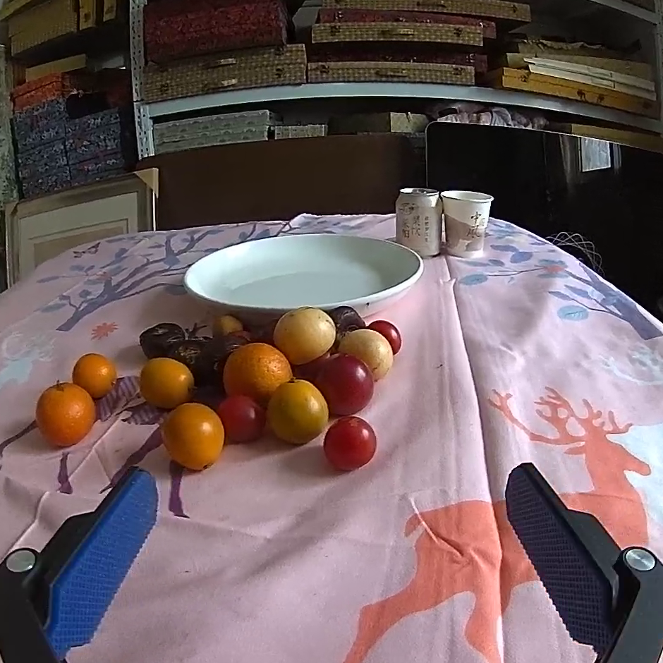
> If this image loads line by line from the top down, which of the paper cup or the red round fruit at column 348, row 443 appears on screen first?
The paper cup.
> Stretching a string straight from the camera to each, which of the paper cup or the red tomato at column 242, row 418 needs less string?
The red tomato.
> Moving the paper cup away from the photo's centre by pushing: which side is the pusher on, right or left?
Left.
> To stop the red tomato at column 242, row 418 from being pushed sideways into the paper cup, which side of the red tomato at column 242, row 418 should a stopper go on, left or right, as the camera sees it?
Right.
> Discarding the one that sits higher in the picture, which of the red tomato at column 242, row 418 or the paper cup is kept?
The red tomato.
